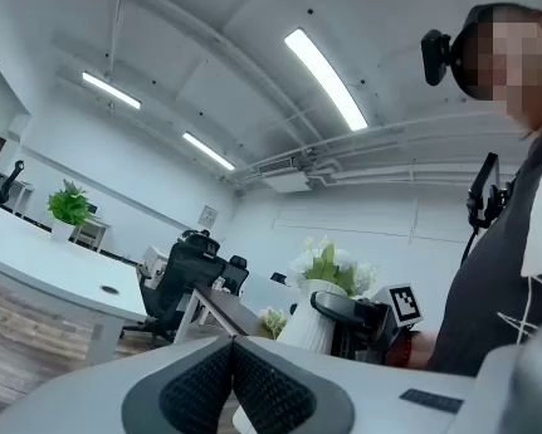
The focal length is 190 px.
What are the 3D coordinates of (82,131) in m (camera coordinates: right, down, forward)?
(-4.049, -2.121, 2.818)

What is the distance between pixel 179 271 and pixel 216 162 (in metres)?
3.99

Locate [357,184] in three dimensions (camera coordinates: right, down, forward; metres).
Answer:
(1.547, -0.592, 3.368)

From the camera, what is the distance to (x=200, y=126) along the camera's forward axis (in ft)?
11.64

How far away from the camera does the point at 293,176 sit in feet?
11.62

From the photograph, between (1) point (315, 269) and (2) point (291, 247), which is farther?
(2) point (291, 247)

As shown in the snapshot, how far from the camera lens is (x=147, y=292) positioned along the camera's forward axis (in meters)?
1.24

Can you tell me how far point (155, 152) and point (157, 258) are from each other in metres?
3.27

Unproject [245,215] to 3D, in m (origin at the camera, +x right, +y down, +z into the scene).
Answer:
(-0.655, -0.039, 4.991)

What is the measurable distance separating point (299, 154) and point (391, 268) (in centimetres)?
243.3

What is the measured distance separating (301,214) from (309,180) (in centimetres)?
67.9

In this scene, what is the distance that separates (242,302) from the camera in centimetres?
124.7

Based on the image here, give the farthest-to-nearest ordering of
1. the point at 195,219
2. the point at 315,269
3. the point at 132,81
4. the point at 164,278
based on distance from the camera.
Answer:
the point at 195,219 > the point at 132,81 > the point at 164,278 > the point at 315,269

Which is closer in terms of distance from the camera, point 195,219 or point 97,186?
point 97,186

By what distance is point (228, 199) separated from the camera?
17.728ft

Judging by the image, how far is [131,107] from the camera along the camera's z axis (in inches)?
129.55

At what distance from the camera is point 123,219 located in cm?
355.4

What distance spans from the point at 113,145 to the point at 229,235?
12.158 ft

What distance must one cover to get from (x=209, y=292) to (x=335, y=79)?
2146 mm

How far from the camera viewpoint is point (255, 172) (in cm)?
445.1

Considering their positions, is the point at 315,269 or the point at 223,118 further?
the point at 223,118

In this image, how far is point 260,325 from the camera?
2.943 ft

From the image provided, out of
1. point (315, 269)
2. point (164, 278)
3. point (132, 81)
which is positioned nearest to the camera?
point (315, 269)
